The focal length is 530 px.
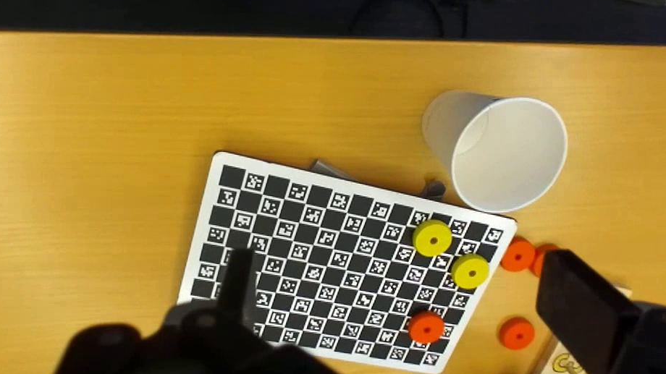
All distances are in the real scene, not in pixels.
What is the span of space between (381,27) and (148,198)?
3.524 ft

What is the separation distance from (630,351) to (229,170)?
0.39 m

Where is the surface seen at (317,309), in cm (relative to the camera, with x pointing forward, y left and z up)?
(53.2, 1.6, -12.4)

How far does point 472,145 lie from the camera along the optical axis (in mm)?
501

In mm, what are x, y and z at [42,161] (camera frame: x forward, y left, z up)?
(447, 252, 22)

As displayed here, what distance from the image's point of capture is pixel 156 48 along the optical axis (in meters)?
0.43

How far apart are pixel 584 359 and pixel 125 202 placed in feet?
1.38

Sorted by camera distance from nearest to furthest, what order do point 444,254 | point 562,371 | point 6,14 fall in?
point 444,254, point 562,371, point 6,14

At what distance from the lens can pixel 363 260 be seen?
20.26 inches

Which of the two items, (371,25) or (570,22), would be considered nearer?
(371,25)

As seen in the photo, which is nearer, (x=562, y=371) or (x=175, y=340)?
(x=175, y=340)

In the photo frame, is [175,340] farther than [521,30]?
No

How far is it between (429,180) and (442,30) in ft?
3.46

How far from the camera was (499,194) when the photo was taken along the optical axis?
0.43 m

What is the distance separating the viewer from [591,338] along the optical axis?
13.6 centimetres

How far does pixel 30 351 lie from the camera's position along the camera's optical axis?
1.676ft

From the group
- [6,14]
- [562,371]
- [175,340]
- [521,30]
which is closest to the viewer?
[175,340]

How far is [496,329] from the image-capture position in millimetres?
591

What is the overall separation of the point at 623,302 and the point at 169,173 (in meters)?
0.40

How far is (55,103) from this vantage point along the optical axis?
432 millimetres

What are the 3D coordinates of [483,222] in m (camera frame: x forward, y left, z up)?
(0.516, -0.143, -0.034)

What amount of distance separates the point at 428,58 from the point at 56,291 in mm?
408

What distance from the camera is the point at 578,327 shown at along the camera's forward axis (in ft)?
0.47
